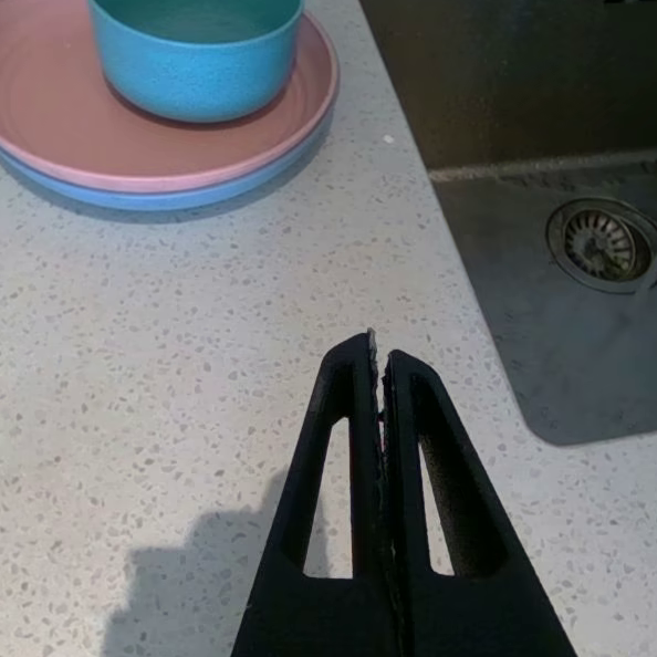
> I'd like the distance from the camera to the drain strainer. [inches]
25.9 inches from the camera.
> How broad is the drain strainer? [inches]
It's about 3.8 inches across.
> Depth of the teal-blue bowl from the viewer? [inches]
The teal-blue bowl sits about 13.0 inches away.
